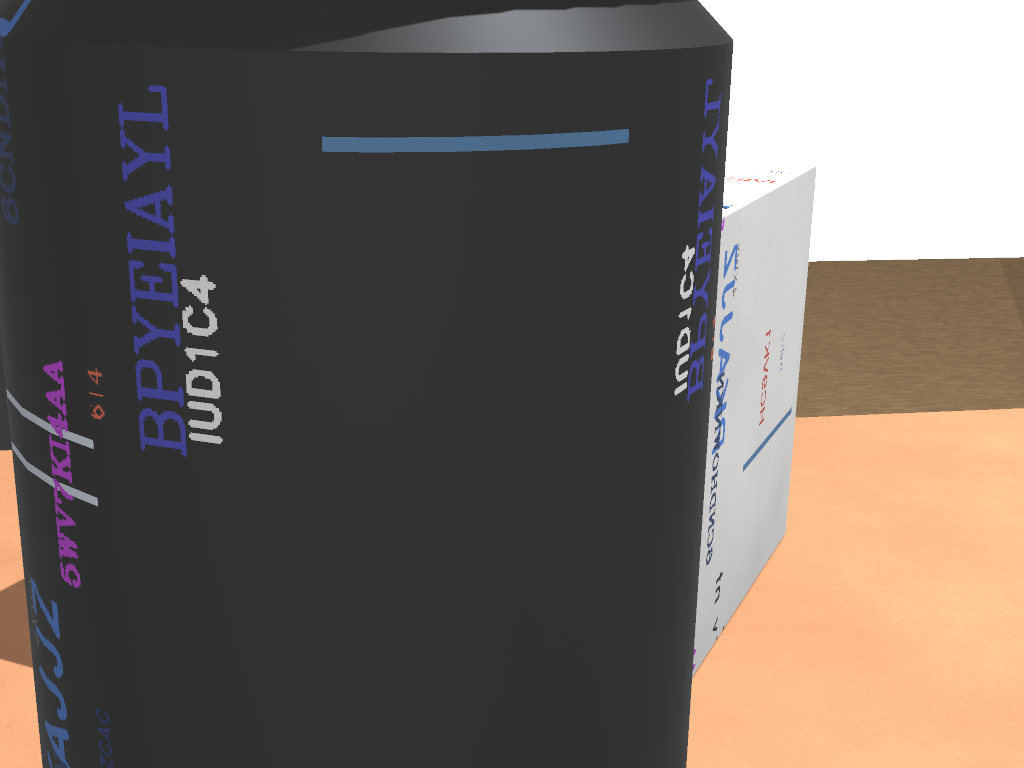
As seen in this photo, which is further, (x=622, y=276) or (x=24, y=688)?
(x=24, y=688)

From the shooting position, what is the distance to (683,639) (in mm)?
163

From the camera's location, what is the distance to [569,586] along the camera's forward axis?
141 millimetres

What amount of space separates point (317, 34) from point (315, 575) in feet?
0.169

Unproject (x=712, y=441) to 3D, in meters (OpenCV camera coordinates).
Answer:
(0.037, 0.011, 0.249)

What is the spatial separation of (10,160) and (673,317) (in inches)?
2.76

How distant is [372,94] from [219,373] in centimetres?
3.0

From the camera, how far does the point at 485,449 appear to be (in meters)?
0.131

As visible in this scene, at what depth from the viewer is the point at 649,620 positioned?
15.2 centimetres

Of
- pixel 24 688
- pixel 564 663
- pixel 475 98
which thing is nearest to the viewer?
pixel 475 98

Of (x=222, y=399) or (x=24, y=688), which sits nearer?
(x=222, y=399)

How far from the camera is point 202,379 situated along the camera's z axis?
128 millimetres

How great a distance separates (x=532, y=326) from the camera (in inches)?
5.10

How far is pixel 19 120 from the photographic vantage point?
5.18 inches

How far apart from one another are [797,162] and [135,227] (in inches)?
8.06

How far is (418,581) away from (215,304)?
0.034 metres

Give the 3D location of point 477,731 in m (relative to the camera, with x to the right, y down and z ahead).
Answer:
(-0.004, 0.036, 0.140)

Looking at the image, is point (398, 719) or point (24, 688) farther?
point (24, 688)

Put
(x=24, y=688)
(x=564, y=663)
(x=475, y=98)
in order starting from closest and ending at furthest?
(x=475, y=98) → (x=564, y=663) → (x=24, y=688)

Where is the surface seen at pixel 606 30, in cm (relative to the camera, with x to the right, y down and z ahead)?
(0.9, -3.4, 12.8)

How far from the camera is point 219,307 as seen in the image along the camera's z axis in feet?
0.410

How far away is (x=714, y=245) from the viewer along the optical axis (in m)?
0.152

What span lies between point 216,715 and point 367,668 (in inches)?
0.68
